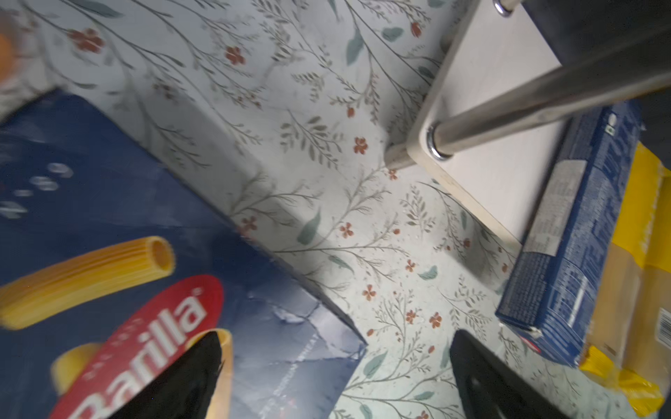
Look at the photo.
Question: Please tell me the depth of the spot at pixel column 67, row 374 as seen from the camera. A rough figure will do.
Answer: 4 inches, roughly.

Question: I need to know if the Barilla box @ column 91, row 203 is closer than 5.8 inches to the camera. Answer yes or no.
Answer: Yes.

Question: Check which of the spot at pixel column 388, row 233 and the spot at pixel column 180, row 244 is farther from the camera.
Answer: The spot at pixel column 388, row 233.

